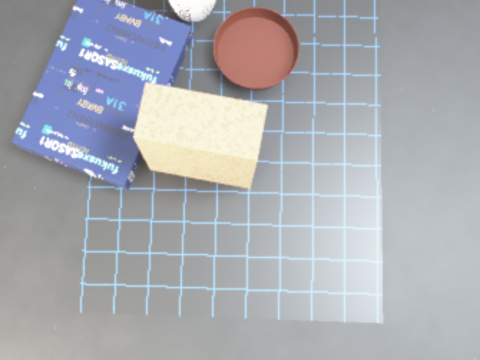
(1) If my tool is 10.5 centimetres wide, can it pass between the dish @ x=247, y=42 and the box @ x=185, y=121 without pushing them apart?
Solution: No.
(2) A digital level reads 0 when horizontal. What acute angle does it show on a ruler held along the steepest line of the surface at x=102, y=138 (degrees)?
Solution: 0°.
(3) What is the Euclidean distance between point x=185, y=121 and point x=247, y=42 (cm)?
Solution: 22.0 centimetres.
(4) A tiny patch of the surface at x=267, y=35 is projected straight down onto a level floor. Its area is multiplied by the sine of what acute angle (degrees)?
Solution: 90°.
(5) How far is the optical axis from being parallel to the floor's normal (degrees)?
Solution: 11°.
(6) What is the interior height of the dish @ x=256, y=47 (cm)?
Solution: 1.8 centimetres.
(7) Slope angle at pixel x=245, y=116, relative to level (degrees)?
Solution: 0°.
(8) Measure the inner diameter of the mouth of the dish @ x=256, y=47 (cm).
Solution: 10.3 centimetres.
